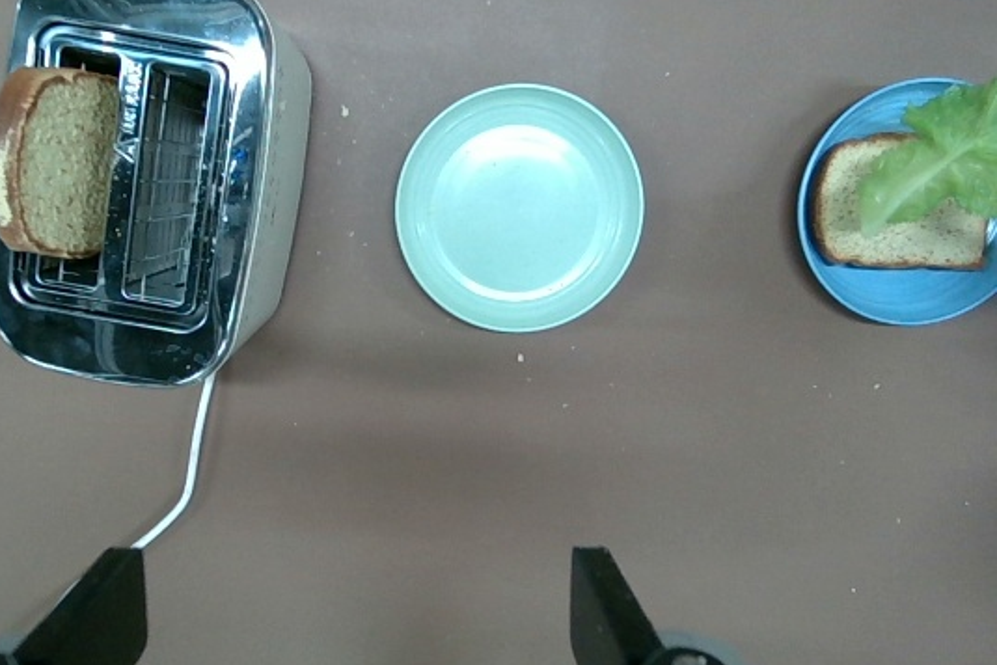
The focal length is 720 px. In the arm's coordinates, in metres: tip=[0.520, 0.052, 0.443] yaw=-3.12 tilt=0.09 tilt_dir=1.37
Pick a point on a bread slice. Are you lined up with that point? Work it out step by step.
Bread slice: at (54, 122)
Spot straight below the gripper: (405, 268)
Gap right in the image ≈ -0.183 m
Gap up in the image ≈ 0.115 m
Image right, in the arm's axes = (cos(yaw), sin(yaw)) = (cos(-3.12), sin(-3.12)) = (-1.000, -0.022)
Image up, in the arm's axes = (-sin(yaw), cos(yaw)) = (0.022, -1.000)
Move = gap right · image right + gap up · image up = -0.183 · (-1.000, -0.022) + 0.115 · (0.022, -1.000) = (0.186, -0.111) m
New position = tip + move = (0.520, 0.052) + (0.186, -0.111) = (0.706, -0.059) m
Length of the move = √(0.186² + (-0.111)²) = 0.217 m
Lined up (within 0.02 m)? 0.217 ≥ 0.02, so no
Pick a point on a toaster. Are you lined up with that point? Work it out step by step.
Toaster: at (183, 282)
Spot straight below the gripper: (405, 268)
Gap right in the image ≈ -0.131 m
Gap up in the image ≈ 0.020 m
Image right, in the arm's axes = (cos(yaw), sin(yaw)) = (cos(-3.12), sin(-3.12)) = (-1.000, -0.022)
Image up, in the arm's axes = (-sin(yaw), cos(yaw)) = (0.022, -1.000)
Move = gap right · image right + gap up · image up = -0.131 · (-1.000, -0.022) + 0.020 · (0.022, -1.000) = (0.131, -0.017) m
New position = tip + move = (0.520, 0.052) + (0.131, -0.017) = (0.651, 0.035) m
Length of the move = √(0.131² + (-0.017)²) = 0.132 m
Lined up (within 0.02 m)? 0.132 ≥ 0.02, so no
